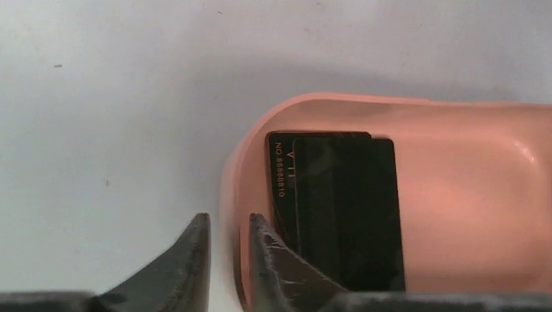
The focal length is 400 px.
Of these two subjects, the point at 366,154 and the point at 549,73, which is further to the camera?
the point at 549,73

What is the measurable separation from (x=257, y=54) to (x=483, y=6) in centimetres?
14.1

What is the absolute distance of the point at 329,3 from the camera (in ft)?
0.702

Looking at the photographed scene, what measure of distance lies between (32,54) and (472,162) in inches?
8.76

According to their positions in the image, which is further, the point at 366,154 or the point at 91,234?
the point at 366,154

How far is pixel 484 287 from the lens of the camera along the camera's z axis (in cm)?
21.2

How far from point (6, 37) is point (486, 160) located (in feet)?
0.795

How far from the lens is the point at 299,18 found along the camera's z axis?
0.207 m

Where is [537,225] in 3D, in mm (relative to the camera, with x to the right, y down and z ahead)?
(139, 38, 226)

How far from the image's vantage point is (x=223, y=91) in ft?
0.619

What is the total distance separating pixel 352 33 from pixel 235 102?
7.4cm

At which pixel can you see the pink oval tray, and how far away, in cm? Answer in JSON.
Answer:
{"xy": [486, 203], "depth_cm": 22.2}

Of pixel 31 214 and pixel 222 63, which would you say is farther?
pixel 222 63

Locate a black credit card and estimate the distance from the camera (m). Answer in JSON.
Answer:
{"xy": [339, 207], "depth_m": 0.188}

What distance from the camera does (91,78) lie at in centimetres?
17.0

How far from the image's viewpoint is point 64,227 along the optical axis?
15.7 cm

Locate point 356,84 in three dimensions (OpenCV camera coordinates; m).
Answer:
(0.041, -0.036, 0.212)

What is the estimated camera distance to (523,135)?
8.73 inches

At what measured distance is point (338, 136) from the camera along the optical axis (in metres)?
0.192
